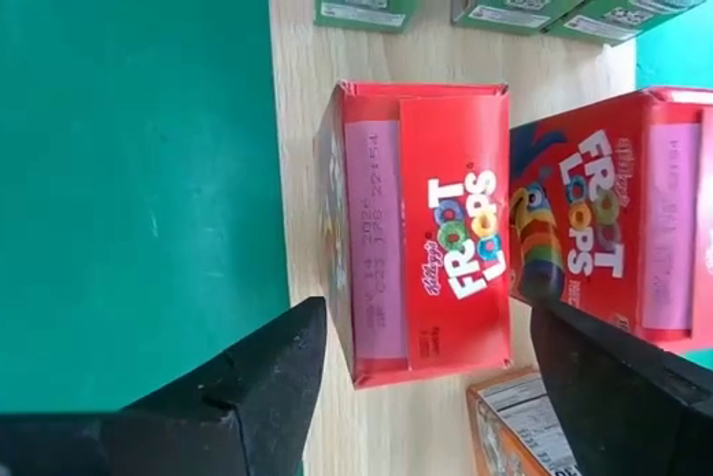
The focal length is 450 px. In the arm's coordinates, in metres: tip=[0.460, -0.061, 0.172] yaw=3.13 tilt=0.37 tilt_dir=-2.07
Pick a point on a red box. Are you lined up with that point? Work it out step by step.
Red box: pixel (410, 144)
Going straight down, the gripper lands at: (442, 325)
Offset right in the image ≈ -0.009 m
Offset up in the image ≈ 0.042 m
Image right, in the arm's axes = (cos(yaw), sin(yaw)) = (cos(3.13), sin(3.13)) = (-1.000, 0.012)
Image up, in the arm's axes = (-sin(yaw), cos(yaw)) = (-0.012, -1.000)
Move = offset right × image right + offset up × image up = -0.009 × (-1.000, 0.012) + 0.042 × (-0.012, -1.000) = (0.008, -0.042) m
Goal = tip + move = (0.460, -0.061) + (0.008, -0.042) = (0.468, -0.103) m
Distance to move = √(0.008² + (-0.042)²) = 0.043 m
Lined up (within 0.02 m)? 0.043 ≥ 0.02, so no
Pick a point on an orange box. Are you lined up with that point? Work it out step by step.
Orange box: pixel (527, 465)
Going straight down, the gripper lands at: (442, 325)
Offset right in the image ≈ 0.053 m
Offset up in the image ≈ -0.071 m
Image right, in the arm's axes = (cos(yaw), sin(yaw)) = (cos(3.13), sin(3.13)) = (-1.000, 0.012)
Image up, in the arm's axes = (-sin(yaw), cos(yaw)) = (-0.012, -1.000)
Move = offset right × image right + offset up × image up = 0.053 × (-1.000, 0.012) + (-0.071) × (-0.012, -1.000) = (-0.052, 0.072) m
Goal = tip + move = (0.460, -0.061) + (-0.052, 0.072) = (0.408, 0.011) m
Distance to move = √((-0.052)² + 0.072²) = 0.089 m
Lined up (within 0.02 m)? 0.089 ≥ 0.02, so no
